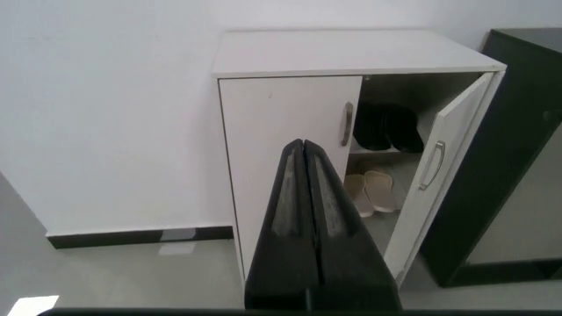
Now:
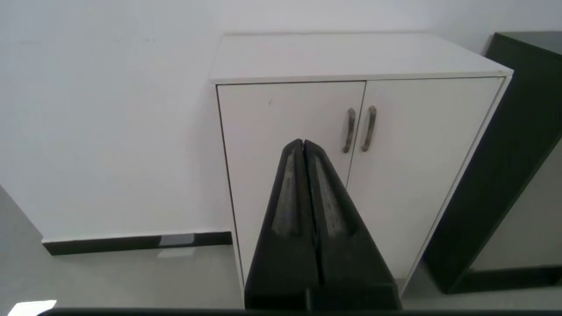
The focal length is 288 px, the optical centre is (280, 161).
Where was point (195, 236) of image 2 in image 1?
[196, 230]
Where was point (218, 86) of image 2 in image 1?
[219, 80]
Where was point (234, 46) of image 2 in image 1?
[235, 43]
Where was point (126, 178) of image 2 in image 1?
[128, 173]
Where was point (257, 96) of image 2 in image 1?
[257, 90]
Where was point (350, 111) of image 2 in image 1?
[348, 104]
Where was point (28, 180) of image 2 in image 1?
[33, 175]
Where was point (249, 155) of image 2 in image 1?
[250, 149]
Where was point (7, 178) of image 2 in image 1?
[12, 173]
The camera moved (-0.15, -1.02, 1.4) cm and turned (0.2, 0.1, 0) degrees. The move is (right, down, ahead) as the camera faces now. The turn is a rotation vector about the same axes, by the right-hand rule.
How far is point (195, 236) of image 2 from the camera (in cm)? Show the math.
In image 1: (196, 230)
Lens distortion: small
Corrected for the turn = (196, 230) rotated by (-0.2, -0.1, 0) degrees = (195, 231)
Parallax in y = 231 - 236 = -5 px, too small to triangulate
Depth ≈ 96.7 cm
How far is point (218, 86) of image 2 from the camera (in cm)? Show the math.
In image 1: (219, 80)
Lens distortion: small
Corrected for the turn = (219, 80) rotated by (-0.2, -0.1, 0) degrees = (219, 81)
Parallax in y = 81 - 86 = -5 px, too small to triangulate
Depth ≈ 41.8 cm
